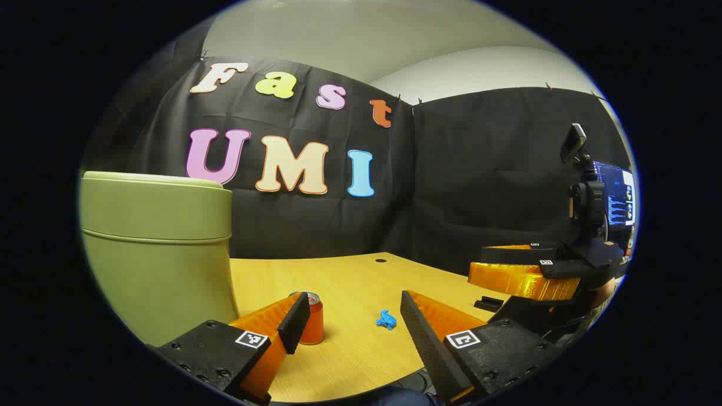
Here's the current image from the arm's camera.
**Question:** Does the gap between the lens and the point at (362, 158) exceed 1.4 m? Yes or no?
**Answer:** No

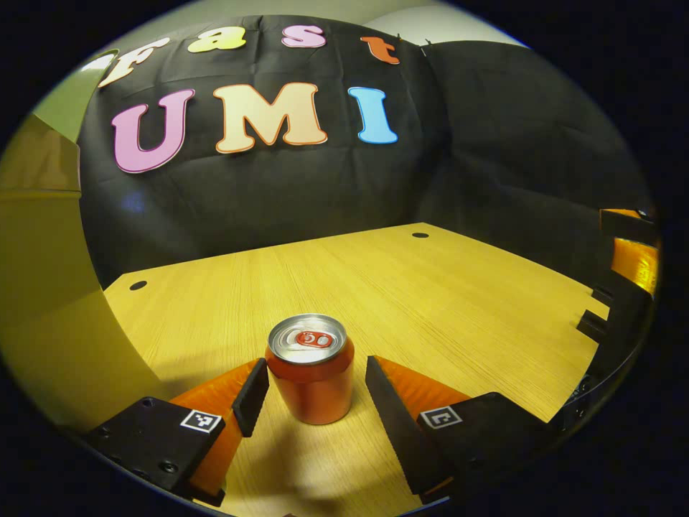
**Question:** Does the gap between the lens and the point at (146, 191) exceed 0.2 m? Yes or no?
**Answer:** Yes

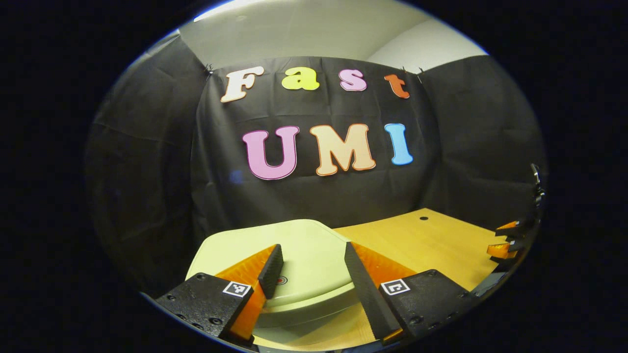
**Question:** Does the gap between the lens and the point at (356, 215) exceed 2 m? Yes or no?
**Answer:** No

